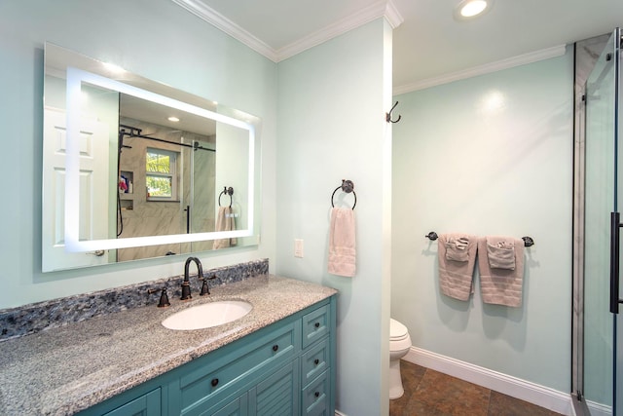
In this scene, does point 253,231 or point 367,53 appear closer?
point 367,53

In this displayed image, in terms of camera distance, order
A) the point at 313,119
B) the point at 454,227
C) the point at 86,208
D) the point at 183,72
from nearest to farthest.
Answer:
the point at 86,208
the point at 183,72
the point at 313,119
the point at 454,227

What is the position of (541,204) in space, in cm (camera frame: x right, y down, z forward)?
(167, -3, 195)

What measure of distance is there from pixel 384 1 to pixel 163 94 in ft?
4.26

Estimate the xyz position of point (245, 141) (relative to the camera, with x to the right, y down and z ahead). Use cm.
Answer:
(-46, -46, 187)

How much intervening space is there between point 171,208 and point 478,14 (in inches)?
81.8

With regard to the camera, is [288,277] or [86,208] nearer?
[86,208]

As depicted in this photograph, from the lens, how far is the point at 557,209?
1.90m

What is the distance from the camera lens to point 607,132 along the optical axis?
1384 millimetres

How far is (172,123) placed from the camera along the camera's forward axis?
1.49 metres

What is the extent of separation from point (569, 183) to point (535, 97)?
2.17ft

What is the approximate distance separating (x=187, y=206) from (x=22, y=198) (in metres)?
0.65

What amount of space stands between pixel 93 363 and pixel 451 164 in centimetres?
253

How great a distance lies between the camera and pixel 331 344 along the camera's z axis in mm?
1634

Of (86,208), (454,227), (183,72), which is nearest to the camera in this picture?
(86,208)

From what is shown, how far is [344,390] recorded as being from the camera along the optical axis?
172 centimetres

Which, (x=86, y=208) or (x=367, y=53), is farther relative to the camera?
(x=367, y=53)

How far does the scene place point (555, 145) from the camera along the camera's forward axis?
1906 mm

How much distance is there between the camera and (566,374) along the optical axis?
6.10ft

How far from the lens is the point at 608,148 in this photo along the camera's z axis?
137cm

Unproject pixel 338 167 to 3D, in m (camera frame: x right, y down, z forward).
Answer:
(0.17, -0.26, 1.75)

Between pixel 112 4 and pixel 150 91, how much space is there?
0.39 m

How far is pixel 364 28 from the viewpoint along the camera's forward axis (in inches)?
63.7
